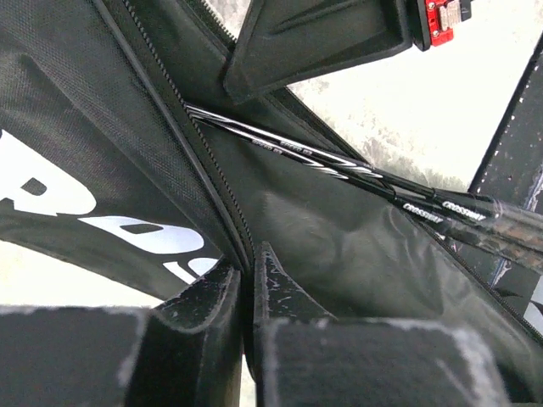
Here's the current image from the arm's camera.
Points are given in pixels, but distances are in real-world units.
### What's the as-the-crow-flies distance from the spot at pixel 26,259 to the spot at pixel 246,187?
Looks like 15.7 centimeters.

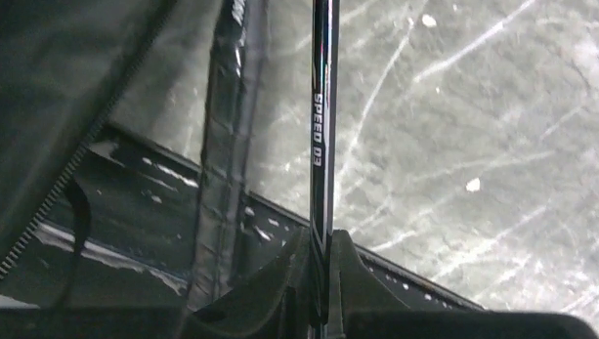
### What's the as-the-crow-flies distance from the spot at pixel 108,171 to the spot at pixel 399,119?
Looks like 16.5 centimeters.

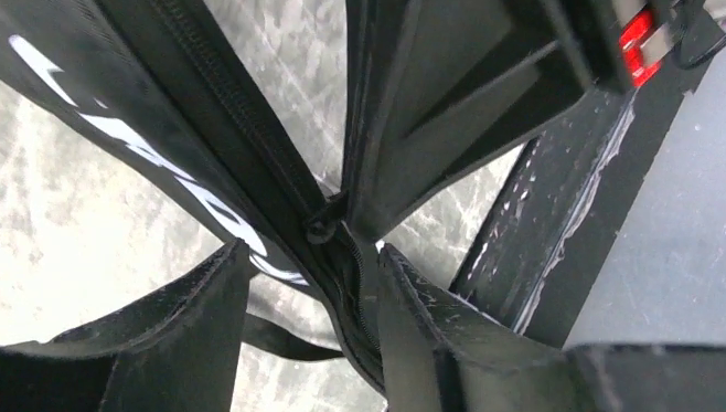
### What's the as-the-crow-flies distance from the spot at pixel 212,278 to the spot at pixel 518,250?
Looks like 33.2 centimeters.

